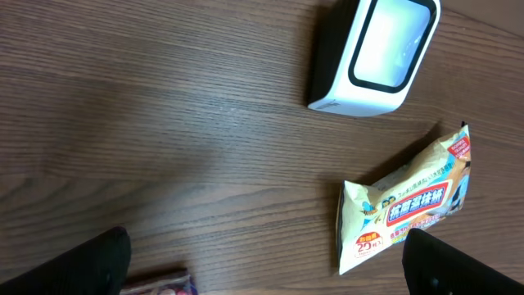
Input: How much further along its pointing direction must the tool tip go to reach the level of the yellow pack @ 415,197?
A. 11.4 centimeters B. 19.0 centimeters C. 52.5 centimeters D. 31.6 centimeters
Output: B
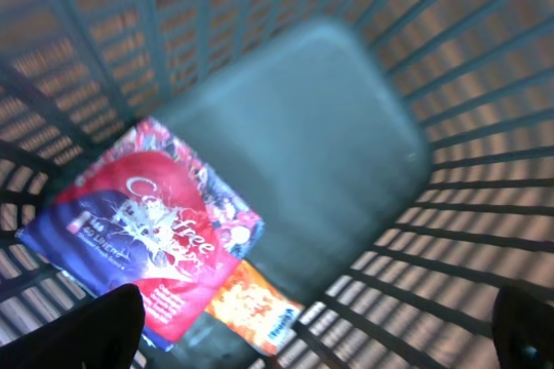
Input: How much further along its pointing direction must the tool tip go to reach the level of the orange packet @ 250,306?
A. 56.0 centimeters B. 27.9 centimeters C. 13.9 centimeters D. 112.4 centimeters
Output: C
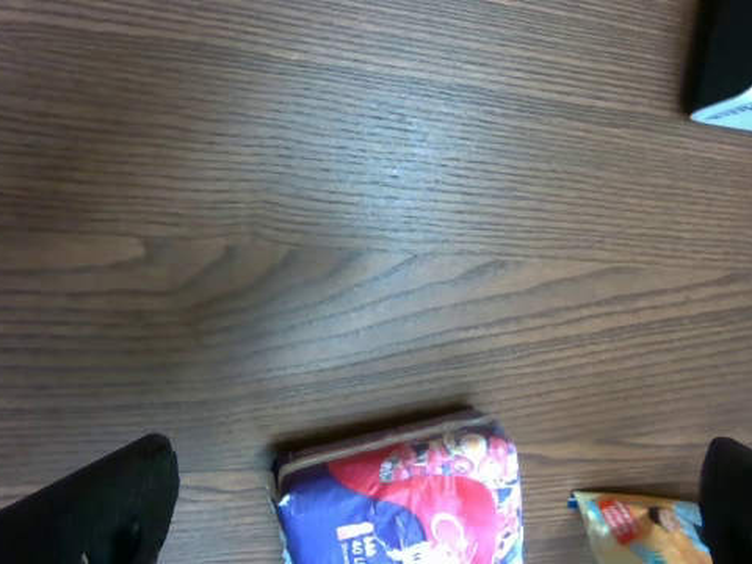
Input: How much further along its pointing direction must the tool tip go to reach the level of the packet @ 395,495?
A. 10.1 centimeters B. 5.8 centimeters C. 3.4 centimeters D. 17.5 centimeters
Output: A
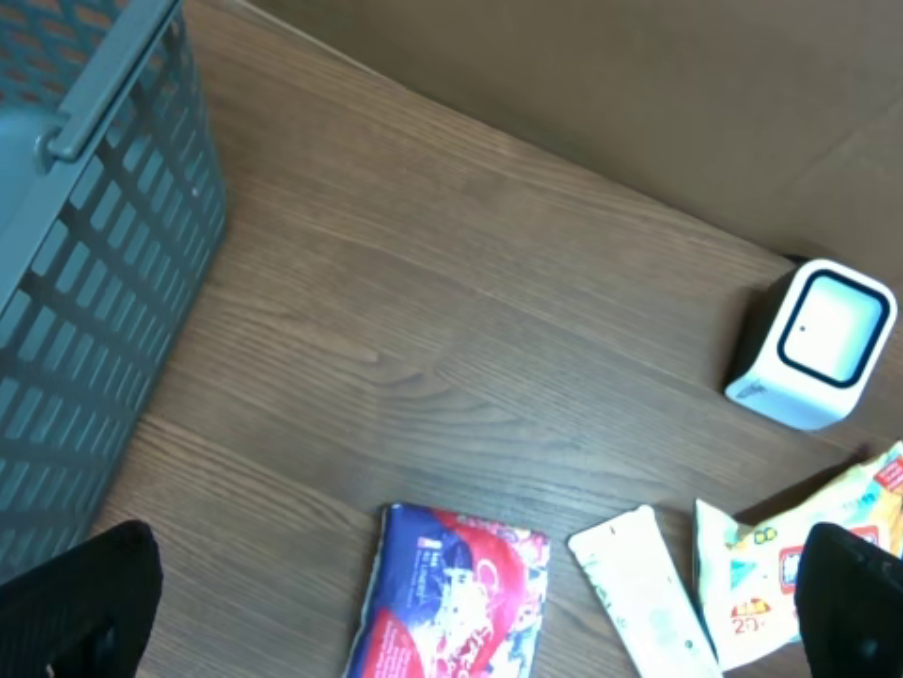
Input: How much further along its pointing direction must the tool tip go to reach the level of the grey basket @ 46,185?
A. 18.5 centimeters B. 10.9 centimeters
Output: A
